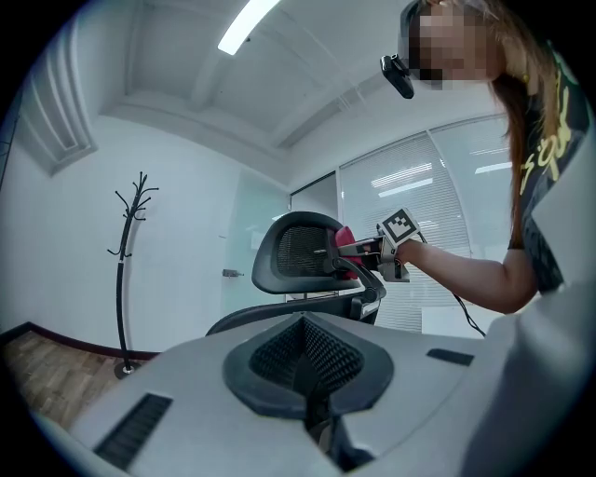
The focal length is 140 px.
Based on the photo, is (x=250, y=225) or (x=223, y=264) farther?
(x=250, y=225)

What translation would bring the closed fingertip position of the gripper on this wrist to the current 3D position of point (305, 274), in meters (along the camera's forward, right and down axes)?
(0.178, 0.004, 0.018)

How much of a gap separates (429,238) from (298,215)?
3.898 feet

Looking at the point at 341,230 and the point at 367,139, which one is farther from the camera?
the point at 367,139

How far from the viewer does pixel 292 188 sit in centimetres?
224.6

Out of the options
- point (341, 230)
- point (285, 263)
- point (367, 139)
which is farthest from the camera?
point (367, 139)

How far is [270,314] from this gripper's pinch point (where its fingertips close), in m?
0.070

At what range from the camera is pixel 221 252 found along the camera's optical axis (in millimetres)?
1460

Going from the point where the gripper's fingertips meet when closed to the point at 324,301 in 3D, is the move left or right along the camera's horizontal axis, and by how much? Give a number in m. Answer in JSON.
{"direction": "right", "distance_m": 0.029}

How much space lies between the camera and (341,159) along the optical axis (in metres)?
1.650

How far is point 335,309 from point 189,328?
1.692 m

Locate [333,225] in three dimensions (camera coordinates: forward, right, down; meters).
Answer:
(0.361, 0.089, -0.037)

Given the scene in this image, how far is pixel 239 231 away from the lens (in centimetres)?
163.5

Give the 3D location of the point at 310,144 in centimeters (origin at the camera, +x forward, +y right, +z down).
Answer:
(216.8, 18.4, -165.8)

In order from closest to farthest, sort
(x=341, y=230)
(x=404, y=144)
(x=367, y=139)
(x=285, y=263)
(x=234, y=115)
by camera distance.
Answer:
(x=285, y=263)
(x=341, y=230)
(x=404, y=144)
(x=367, y=139)
(x=234, y=115)

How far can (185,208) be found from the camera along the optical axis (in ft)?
4.098

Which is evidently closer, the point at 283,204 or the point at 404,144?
the point at 404,144

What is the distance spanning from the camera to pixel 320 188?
1868 millimetres

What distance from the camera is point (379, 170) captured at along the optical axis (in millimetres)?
1279

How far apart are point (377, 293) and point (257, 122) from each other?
2959 mm

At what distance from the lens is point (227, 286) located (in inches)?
56.74

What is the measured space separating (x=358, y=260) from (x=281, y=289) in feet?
0.684

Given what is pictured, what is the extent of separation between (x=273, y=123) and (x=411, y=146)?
2210mm

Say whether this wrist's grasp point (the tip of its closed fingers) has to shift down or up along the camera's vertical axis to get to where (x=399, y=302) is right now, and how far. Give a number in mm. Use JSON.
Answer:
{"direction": "down", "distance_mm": 461}

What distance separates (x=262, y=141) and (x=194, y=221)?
186.0 cm

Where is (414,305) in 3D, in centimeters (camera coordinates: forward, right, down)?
(87.0, 90.9, 51.6)

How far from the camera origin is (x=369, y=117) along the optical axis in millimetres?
1414
